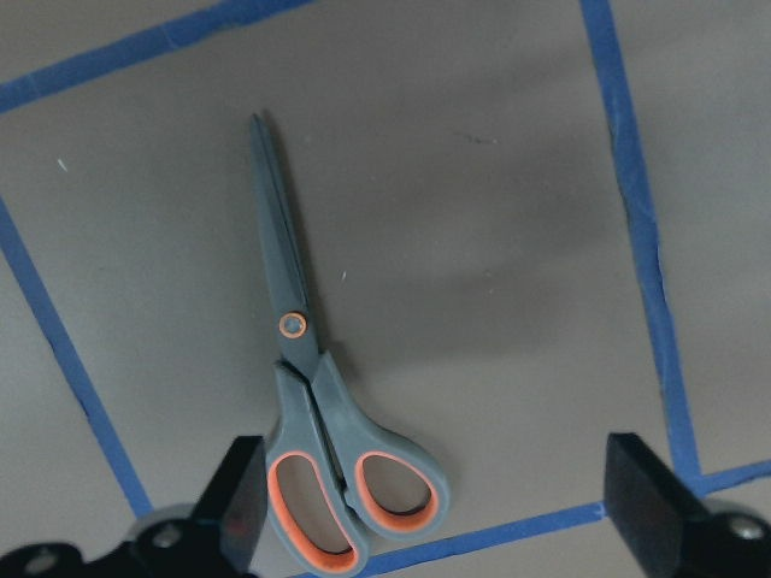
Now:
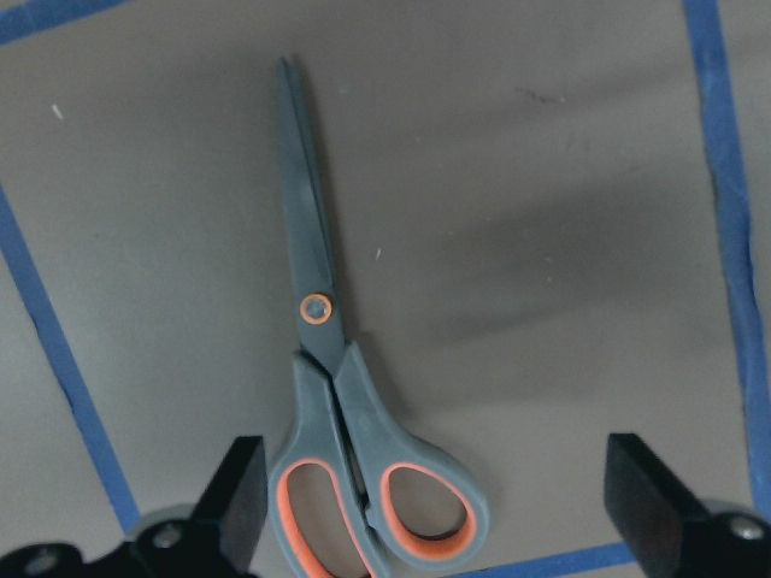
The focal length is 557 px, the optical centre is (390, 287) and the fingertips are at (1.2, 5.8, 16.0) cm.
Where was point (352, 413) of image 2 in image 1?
[328, 411]
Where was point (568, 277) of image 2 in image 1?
[506, 289]
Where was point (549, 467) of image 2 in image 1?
[500, 449]
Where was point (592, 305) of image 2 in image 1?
[528, 312]
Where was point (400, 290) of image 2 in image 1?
[365, 306]
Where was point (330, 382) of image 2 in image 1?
[308, 386]
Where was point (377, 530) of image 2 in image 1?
[355, 509]
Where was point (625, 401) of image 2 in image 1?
[562, 391]
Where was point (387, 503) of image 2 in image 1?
[362, 486]
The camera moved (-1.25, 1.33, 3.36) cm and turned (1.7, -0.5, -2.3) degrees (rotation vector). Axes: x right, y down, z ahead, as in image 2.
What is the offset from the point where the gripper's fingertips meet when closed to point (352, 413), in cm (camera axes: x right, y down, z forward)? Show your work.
In image 1: (328, 411)
Lens distortion: small
Without the rotation = (328, 411) rotated by (-1.7, 0.5, 2.3) degrees = (327, 426)
Disparity in x = 327 - 352 = -25 px
Pixels from centre = 327 - 390 = -63 px
Depth = (focal length * move right - pixels from centre * move ahead) / disparity = (557 * (-1.25) - (-63) * 3.36) / (-25) = (-696.25 - (-211.68)) / (-25) = -484.57 / (-25) = 19.4 cm
Right of the camera = (x - centre x) * depth / focal length = (352 - 390) * 19.4 / 557 = -1.3 cm
Down from the camera = (y - centre y) * depth / focal length = (413 - 287) * 19.4 / 557 = 4.4 cm
From the fingertips = (right, down, depth) - fingertips = (-1.3, 4.4, 19.4) - (1.2, 5.8, 16.0) = (-2.5, -1.4, 3.4) cm
Is that point where the fingertips would close? no
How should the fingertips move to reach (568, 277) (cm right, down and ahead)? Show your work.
In image 1: (506, 289)
Lens distortion: small
Without the rotation = (506, 289) rotated by (-1.7, 0.5, 2.3) degrees = (511, 310)
Disparity in x = 511 - 568 = -57 px
Pixels from centre = 511 - 390 = 121 px
Depth = (focal length * move right - pixels from centre * move ahead) / disparity = (557 * (-1.25) - 121 * 3.36) / (-57) = (-696.25 - 406.56) / (-57) = -1102.81 / (-57) = 19.3 cm
Right of the camera = (x - centre x) * depth / focal length = (568 - 390) * 19.3 / 557 = 6.2 cm
Down from the camera = (y - centre y) * depth / focal length = (277 - 287) * 19.3 / 557 = -0.3 cm
From the fingertips = (right, down, depth) - fingertips = (6.2, -0.3, 19.3) - (1.2, 5.8, 16.0) = (5.0, -6.1, 3.3) cm
Is that point where the fingertips would close? no
